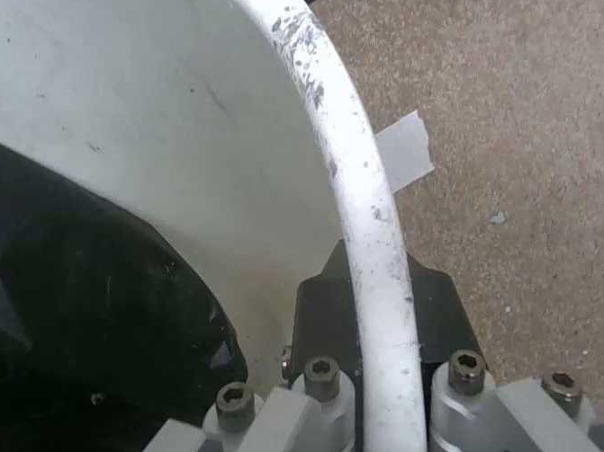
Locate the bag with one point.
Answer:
(31, 315)

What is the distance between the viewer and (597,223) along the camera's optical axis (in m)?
0.294

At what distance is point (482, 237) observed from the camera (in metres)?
0.323

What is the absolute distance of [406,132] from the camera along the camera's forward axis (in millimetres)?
367

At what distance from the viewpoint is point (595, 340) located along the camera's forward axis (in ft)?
0.909

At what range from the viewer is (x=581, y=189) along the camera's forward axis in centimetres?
30.4

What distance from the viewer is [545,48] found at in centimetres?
33.8

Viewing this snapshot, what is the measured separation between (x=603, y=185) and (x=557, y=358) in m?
0.101

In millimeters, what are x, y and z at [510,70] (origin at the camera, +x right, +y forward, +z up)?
(169, 345, 94)

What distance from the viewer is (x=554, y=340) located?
0.287 m

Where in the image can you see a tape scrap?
[404,148]

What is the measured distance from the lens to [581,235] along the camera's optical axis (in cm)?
29.6

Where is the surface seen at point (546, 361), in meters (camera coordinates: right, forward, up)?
(0.170, 0.286, -0.071)
